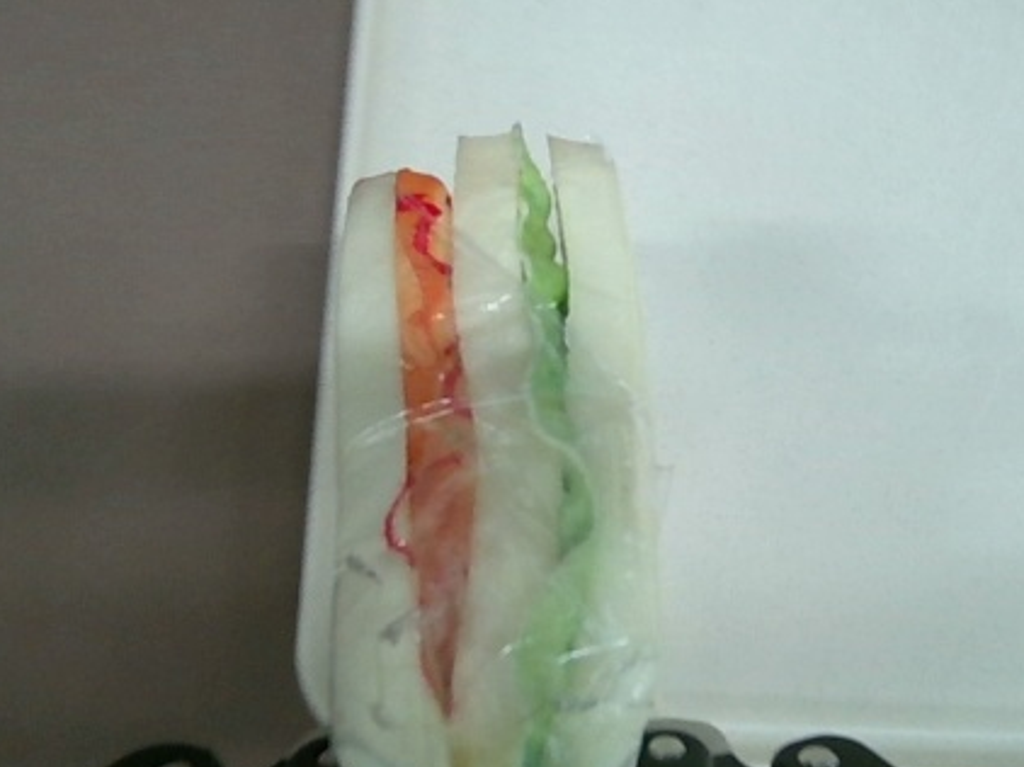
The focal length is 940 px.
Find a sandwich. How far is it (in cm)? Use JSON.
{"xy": [491, 489], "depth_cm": 11.4}
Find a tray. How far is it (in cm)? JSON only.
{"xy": [964, 197], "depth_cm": 27.2}
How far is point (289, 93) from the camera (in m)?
0.249
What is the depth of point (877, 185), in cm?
26.8
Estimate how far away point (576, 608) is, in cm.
11.1
